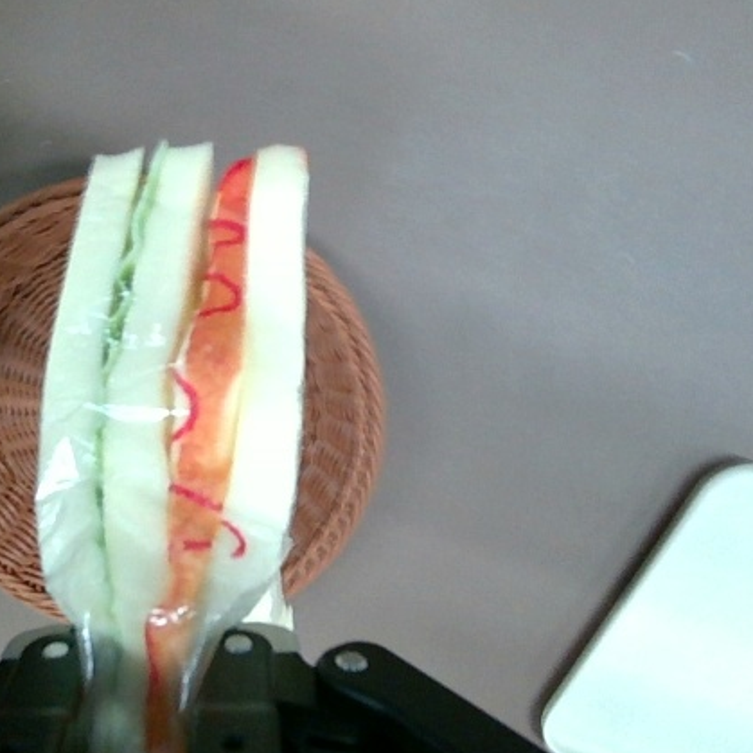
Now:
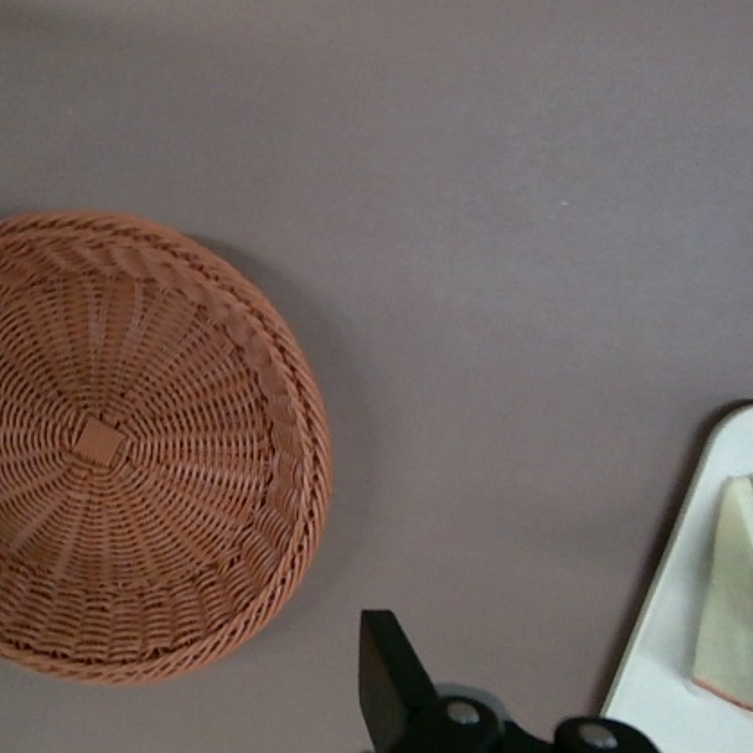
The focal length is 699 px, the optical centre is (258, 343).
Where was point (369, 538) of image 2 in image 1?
[381, 528]
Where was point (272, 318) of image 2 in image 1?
[356, 323]
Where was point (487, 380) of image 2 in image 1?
[521, 403]
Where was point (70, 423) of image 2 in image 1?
hidden
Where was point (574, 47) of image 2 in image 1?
[673, 112]
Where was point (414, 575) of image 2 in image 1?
[413, 567]
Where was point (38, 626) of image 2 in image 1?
hidden
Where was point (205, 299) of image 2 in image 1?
hidden
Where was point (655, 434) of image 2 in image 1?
[653, 474]
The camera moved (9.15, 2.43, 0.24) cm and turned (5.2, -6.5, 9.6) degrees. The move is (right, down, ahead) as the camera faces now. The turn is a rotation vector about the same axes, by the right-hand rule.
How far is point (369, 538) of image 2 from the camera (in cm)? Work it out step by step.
Match in image 1: (381, 528)
Lens distortion: small
Corrected for the turn = (381, 528) rotated by (-5.2, 6.5, -9.6) degrees = (506, 573)
Parallax in x = 506 - 369 = 137 px
Pixels from centre = 506 - 258 = 248 px
Depth = (focal length · move right - pixels from centre · move ahead) / parallax = (699 · 9.15 - 248 · 0.24) / 137 = (6395.85 - 59.52) / 137 = 6336.33 / 137 = 46.3 cm
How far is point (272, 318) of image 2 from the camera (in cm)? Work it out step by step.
Match in image 1: (356, 323)
Lens distortion: small
Corrected for the turn = (356, 323) rotated by (-5.2, 6.5, -9.6) degrees = (439, 363)
Parallax in x = 439 - 272 = 167 px
Pixels from centre = 439 - 258 = 181 px
Depth = (focal length · move right - pixels from centre · move ahead) / parallax = (699 · 9.15 - 181 · 0.24) / 167 = (6395.85 - 43.44) / 167 = 6352.41 / 167 = 38.0 cm
